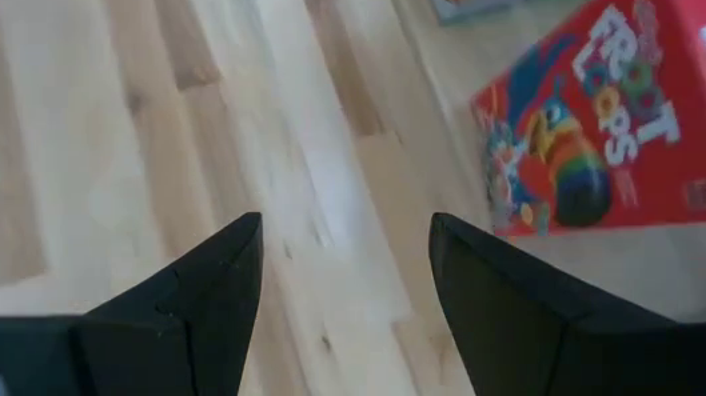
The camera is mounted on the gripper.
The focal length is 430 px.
Suppose you drive the end effector forward by 20 mm. Would you still come up short of the red boxes at (x=603, y=144)? Reply YES or NO.
Answer:
YES
Operator check: the red boxes at (x=603, y=144) left or right of TCP?
Answer:
Right
wrist cam: the red boxes at (x=603, y=144) above or below the jaws' center line, how far
No need to be exact.
Answer:
12 mm up
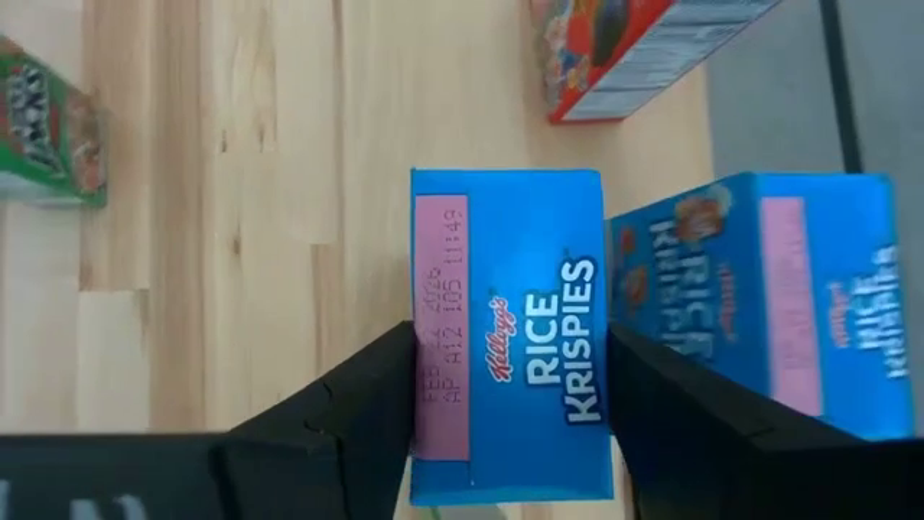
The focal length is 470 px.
wrist cam: the blue cereal box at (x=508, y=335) above or below the jaws' center line, how far
No need to be exact.
Answer:
8 mm up
